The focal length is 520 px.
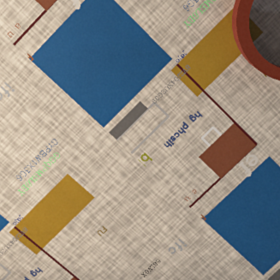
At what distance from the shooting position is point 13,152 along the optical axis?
0.446m

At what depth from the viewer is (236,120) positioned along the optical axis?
17.01 inches

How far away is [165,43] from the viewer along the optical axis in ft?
1.368

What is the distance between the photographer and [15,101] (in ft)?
1.424

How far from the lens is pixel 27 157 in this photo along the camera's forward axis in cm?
44.6

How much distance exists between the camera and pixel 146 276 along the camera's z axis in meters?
0.473

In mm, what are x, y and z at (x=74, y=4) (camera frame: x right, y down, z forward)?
(-51, -107, 412)

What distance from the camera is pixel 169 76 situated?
0.424m

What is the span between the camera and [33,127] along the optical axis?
439 millimetres

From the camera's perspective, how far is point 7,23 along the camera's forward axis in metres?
0.418
